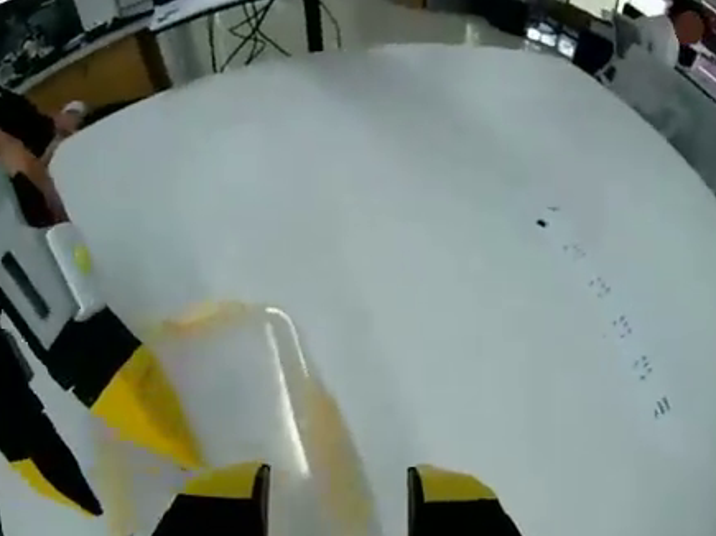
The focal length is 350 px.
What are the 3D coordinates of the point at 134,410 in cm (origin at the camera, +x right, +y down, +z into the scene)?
(-6.9, 4.2, 8.5)

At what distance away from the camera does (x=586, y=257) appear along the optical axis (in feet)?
0.952

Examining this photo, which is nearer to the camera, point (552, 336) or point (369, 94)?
point (552, 336)

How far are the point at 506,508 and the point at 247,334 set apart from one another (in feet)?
0.705

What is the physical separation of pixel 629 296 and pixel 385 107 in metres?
0.360

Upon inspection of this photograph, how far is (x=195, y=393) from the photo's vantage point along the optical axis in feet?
0.681

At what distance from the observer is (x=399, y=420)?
0.667 feet

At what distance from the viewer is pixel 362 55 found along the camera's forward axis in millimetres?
551

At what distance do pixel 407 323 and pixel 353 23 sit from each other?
3215mm

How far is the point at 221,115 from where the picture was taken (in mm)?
417

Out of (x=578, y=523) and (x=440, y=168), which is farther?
(x=440, y=168)

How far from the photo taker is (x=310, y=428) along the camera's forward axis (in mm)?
199

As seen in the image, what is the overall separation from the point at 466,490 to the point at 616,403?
0.732ft

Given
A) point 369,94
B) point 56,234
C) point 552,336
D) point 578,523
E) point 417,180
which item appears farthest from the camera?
point 369,94

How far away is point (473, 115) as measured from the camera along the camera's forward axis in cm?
42.7

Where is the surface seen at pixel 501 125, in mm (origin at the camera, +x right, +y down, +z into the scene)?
(194, -197, 417)

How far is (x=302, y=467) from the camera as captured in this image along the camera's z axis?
0.184 meters

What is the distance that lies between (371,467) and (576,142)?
1.663 feet

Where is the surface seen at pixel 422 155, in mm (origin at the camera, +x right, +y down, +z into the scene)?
(70, -123, 360)

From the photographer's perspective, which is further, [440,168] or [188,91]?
[188,91]

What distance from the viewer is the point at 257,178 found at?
1.092 ft

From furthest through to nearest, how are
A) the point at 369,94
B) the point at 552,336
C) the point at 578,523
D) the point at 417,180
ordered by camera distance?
the point at 369,94, the point at 417,180, the point at 552,336, the point at 578,523

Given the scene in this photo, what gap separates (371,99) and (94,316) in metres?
0.441
